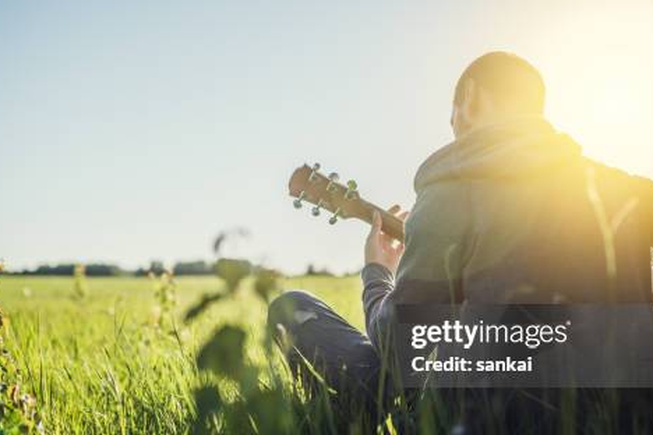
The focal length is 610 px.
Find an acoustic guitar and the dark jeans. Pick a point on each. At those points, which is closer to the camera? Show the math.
Acoustic guitar: at (338, 200), depth ≈ 129.5 cm
Dark jeans: at (339, 340), depth ≈ 98.4 cm
Depths: 98.4 < 129.5
Closer to the camera: dark jeans
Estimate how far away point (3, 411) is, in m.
0.869
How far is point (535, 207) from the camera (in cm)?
81.8
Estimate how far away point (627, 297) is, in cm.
81.4
